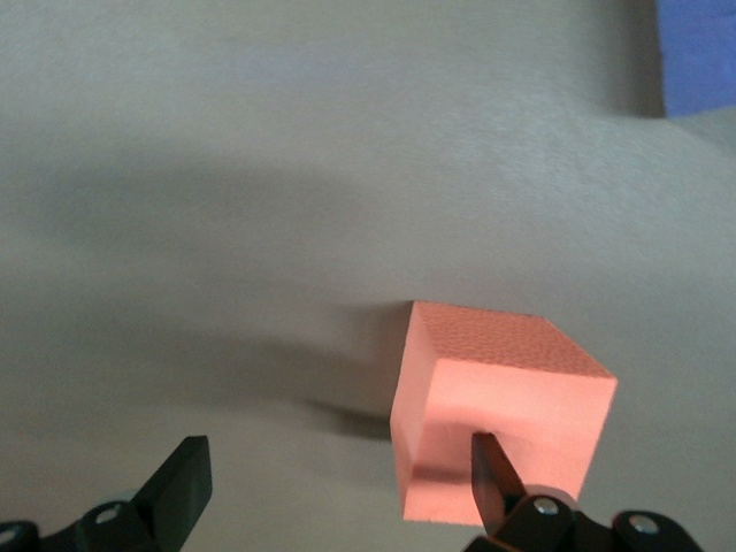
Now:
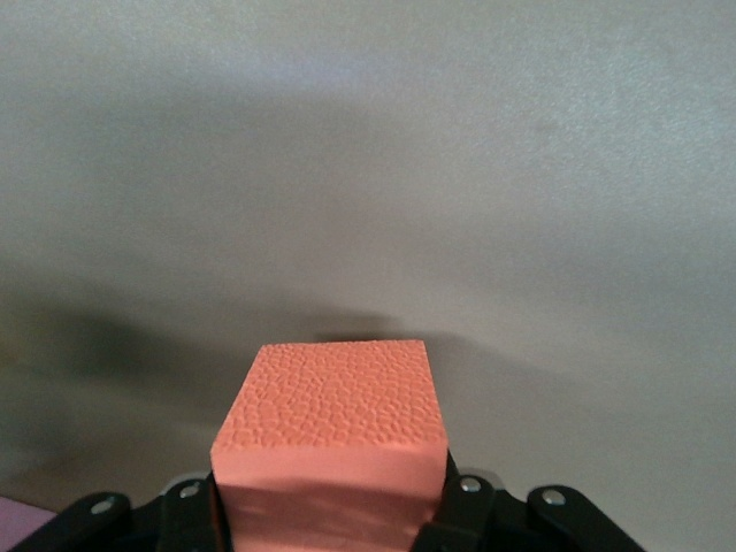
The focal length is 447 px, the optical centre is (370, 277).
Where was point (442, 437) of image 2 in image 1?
moved
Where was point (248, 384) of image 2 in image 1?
moved
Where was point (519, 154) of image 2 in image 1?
[208, 65]
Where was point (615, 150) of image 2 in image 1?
[299, 58]
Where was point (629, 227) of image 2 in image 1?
[327, 135]
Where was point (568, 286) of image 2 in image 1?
[282, 200]
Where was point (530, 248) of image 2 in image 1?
[237, 161]
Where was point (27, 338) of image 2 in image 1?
out of view
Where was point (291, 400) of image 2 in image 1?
moved
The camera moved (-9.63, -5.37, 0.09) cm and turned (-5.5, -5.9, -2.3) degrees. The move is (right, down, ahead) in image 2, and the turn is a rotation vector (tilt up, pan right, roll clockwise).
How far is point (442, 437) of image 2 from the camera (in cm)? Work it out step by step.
Same point in image 1: it moved, so can't triangulate
Estimated depth ~ 11.0 cm
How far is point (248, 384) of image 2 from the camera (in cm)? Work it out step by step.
Same point in image 1: it moved, so can't triangulate
Estimated depth ~ 13.2 cm
